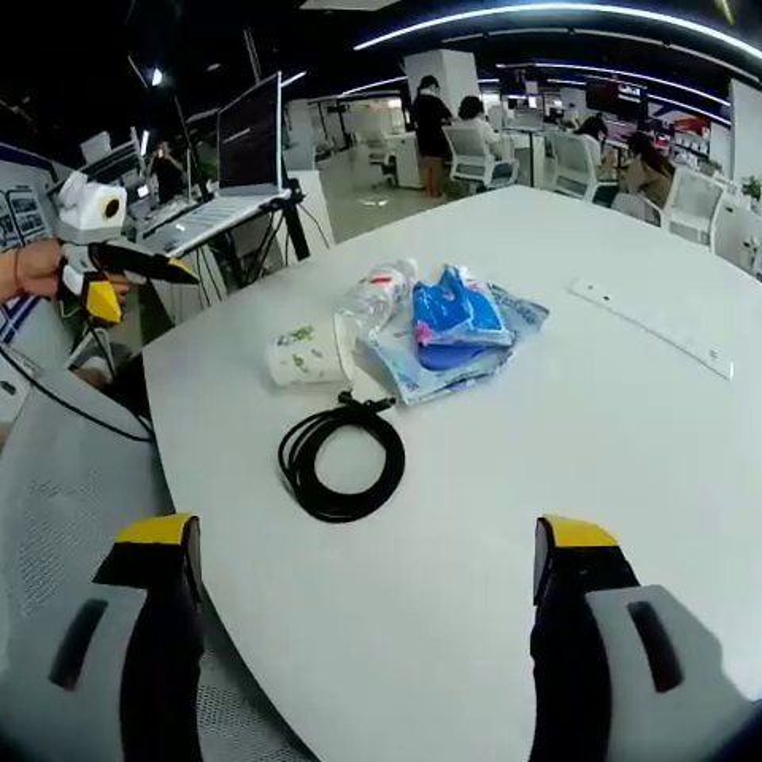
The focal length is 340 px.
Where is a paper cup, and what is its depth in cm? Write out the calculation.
Position in the image: (305, 356)
Edge pixels: (298, 327), (312, 381)
Size in the image = √((312 - 298)² + (381 - 327)²) = 56 px
Physical size ≈ 5.7 cm
Depth = focal length × physical size / size in the image = 340 × 5.7 / 56 = 34.6 cm
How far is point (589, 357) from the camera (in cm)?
31.6
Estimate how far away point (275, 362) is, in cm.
34.0
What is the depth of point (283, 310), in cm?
50.5
